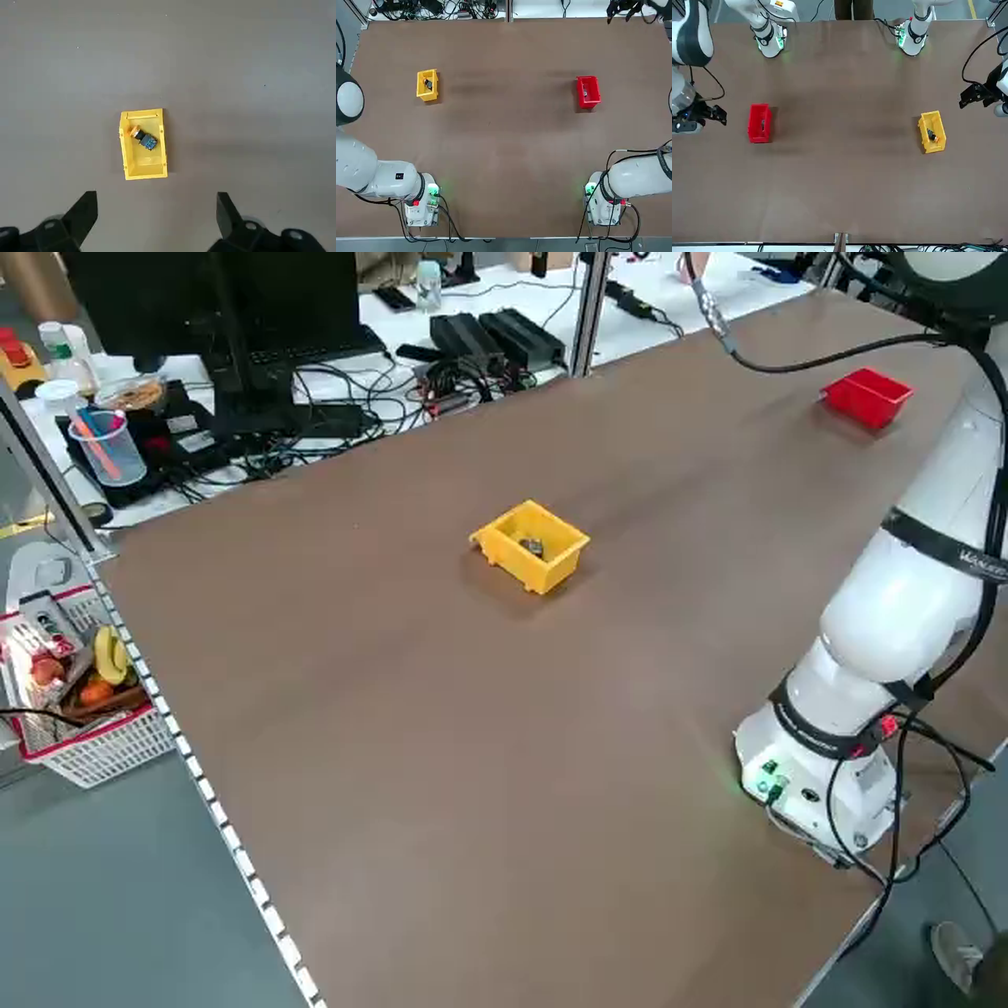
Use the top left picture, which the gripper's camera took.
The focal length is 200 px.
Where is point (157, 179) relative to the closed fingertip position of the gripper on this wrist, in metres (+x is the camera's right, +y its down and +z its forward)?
(-0.026, 0.106, 0.472)

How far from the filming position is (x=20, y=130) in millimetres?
601

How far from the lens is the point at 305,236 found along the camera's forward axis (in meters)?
0.088

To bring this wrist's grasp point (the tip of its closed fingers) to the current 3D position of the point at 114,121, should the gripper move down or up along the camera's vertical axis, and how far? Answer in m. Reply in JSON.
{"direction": "up", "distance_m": 0.074}

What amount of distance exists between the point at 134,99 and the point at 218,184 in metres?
0.365

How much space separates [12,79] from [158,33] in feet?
1.421

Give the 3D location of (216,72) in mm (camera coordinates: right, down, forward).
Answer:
(133, -158, 573)

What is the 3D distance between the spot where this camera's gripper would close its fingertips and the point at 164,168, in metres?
0.391

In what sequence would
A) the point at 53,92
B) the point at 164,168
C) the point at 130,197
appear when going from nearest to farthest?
the point at 164,168 < the point at 53,92 < the point at 130,197

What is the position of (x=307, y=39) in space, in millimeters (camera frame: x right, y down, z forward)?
(383, -247, 558)

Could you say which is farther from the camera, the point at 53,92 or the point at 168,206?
the point at 168,206

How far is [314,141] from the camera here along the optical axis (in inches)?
23.93

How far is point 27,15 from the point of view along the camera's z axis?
547mm

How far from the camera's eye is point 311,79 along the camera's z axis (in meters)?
0.577

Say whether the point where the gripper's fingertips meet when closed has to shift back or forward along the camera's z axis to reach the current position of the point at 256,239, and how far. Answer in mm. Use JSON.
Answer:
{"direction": "back", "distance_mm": 69}

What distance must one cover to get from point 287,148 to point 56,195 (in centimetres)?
73.3

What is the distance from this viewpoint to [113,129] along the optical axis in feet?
1.972

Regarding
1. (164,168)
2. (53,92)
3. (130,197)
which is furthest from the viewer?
(130,197)

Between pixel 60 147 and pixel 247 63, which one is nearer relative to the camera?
pixel 247 63

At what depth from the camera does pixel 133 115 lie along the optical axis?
1.826ft

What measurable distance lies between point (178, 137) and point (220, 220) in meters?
0.480

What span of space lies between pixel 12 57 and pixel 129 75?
331 mm

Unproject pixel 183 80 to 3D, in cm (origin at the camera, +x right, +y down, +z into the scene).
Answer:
(4.1, -13.7, 57.7)

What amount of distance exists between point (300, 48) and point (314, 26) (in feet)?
0.208

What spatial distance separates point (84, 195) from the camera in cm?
12.8

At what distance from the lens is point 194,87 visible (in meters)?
0.581
